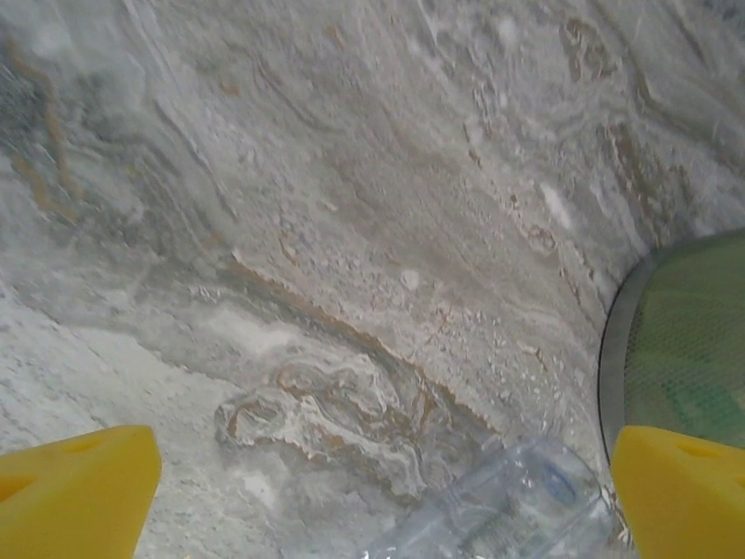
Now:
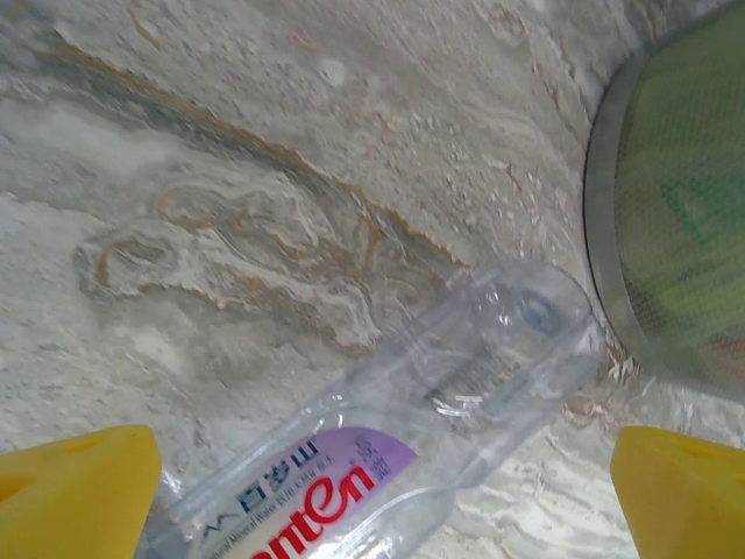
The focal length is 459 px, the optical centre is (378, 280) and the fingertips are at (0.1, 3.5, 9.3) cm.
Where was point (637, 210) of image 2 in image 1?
[642, 399]
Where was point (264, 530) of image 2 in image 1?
out of view
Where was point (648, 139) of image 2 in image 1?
[653, 341]
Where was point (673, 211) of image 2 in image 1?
[672, 407]
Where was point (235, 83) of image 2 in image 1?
[341, 288]
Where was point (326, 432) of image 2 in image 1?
out of view
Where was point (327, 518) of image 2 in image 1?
out of view
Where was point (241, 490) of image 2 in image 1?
out of view
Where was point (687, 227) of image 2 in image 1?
[684, 423]
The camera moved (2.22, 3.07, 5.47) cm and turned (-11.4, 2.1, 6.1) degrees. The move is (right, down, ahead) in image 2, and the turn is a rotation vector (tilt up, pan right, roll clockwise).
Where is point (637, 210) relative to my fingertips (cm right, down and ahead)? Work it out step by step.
Match in image 1: (642, 399)
Lens distortion: small
Without the rotation = (642, 399) rotated by (11.4, -2.1, -6.1) degrees = (620, 278)
Shift in y = 278 - 210 = 68 px
Pixels from centre = 278 - 280 = -2 px
Depth = (focal length · move down - pixels from centre · move ahead) / shift = (459 · 3.07 - (-2) · 5.47) / 68 = (1409.13 - (-10.94)) / 68 = 1420.07 / 68 = 20.9 cm
Right of the camera ≈ 12.0 cm
Down from the camera ≈ -3.2 cm
Offset = (right, down, depth) - fingertips = (12.0, -3.2, 20.9) - (0.1, 3.5, 9.3) = (11.9, -6.7, 11.6) cm
Is that point where the fingertips would close? no
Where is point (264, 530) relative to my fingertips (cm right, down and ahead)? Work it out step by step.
Match in image 1: out of view, so can't triangulate
Depth by eye ≈ 11.4 cm
Right of the camera = (x - centre x) · depth / focal length = (264 - 378) · 11.4 / 459 = -2.8 cm
Down from the camera = (y - centre y) · depth / focal length = (530 - 280) · 11.4 / 459 = 6.2 cm
Offset = (right, down, depth) - fingertips = (-2.8, 6.2, 11.4) - (0.1, 3.5, 9.3) = (-2.9, 2.7, 2.1) cm
Is that point where the fingertips would close? no
